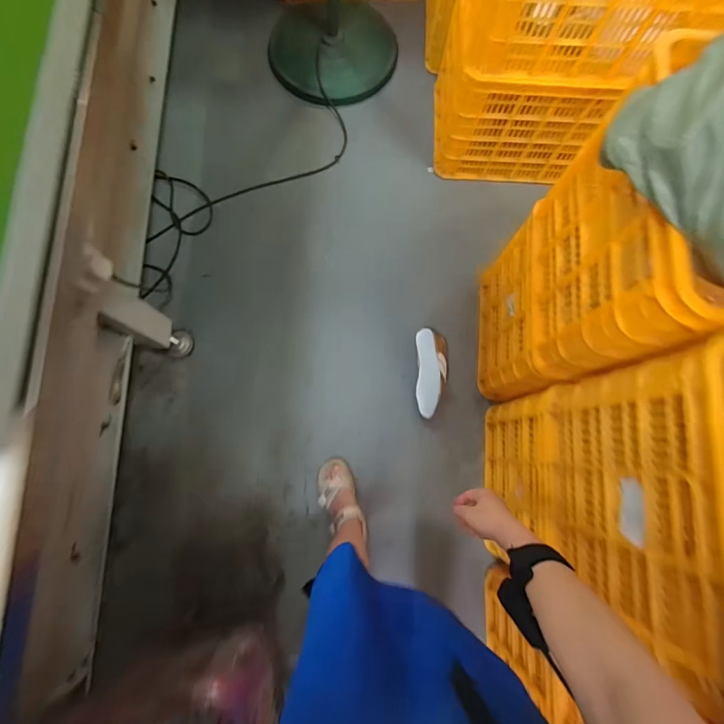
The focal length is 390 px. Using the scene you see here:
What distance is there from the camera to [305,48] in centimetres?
136.1

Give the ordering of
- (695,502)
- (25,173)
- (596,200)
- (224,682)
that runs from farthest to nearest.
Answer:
(596,200) > (224,682) > (695,502) > (25,173)

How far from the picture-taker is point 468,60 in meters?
0.974

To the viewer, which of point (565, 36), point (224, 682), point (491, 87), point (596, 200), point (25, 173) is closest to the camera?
point (25, 173)

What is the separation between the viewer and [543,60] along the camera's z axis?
93.9 centimetres

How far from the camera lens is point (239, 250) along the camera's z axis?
127.7cm

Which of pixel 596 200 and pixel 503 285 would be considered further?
pixel 503 285

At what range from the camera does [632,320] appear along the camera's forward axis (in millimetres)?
535

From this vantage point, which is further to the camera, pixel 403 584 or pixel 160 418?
pixel 160 418

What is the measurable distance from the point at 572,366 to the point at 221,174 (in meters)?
1.244

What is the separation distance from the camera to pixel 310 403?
1.164 metres

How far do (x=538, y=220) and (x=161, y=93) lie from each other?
1151 millimetres

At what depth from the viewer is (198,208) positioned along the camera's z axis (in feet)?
4.217

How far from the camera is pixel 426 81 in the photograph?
1.421 m

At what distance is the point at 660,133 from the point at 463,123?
2.584 ft

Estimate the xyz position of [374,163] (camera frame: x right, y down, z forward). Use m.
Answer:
(0.043, -0.688, 1.345)

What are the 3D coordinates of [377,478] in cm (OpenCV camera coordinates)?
(4.4, 32.7, 108.5)

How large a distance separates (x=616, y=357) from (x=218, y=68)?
1.658 m

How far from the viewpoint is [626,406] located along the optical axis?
569mm

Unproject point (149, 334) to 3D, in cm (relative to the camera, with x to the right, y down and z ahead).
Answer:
(-55.5, -7.0, 100.9)

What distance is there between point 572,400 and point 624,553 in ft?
0.840

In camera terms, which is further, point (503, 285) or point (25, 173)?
point (503, 285)

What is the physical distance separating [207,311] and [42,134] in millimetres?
839
